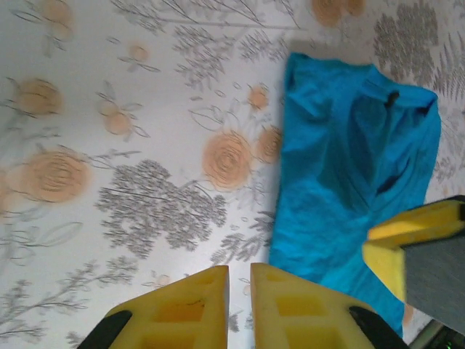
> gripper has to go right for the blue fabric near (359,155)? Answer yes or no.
Yes.
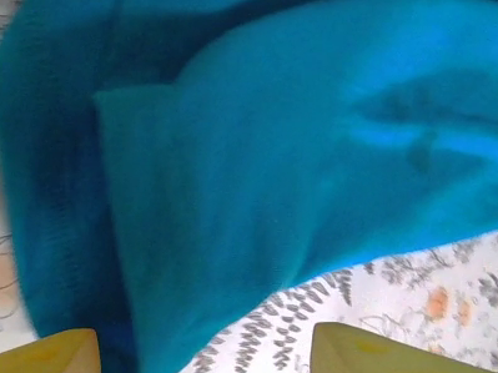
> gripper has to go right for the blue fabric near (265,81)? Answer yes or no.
Yes.
